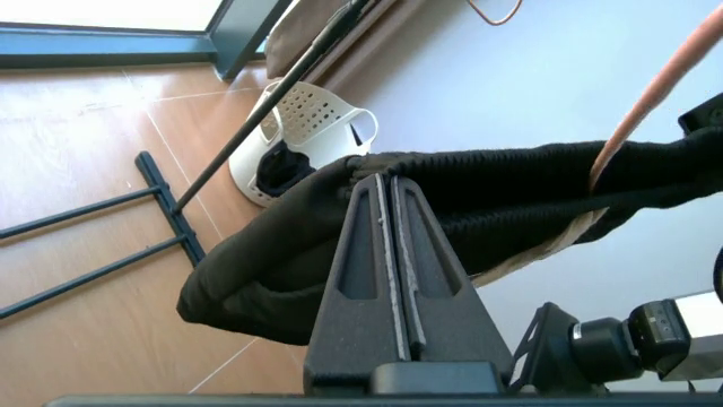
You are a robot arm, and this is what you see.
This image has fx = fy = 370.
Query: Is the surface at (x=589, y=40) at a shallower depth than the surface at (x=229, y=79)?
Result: yep
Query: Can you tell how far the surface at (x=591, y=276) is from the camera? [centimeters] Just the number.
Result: 132.7
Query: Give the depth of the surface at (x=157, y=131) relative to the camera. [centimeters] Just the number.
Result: 121.8
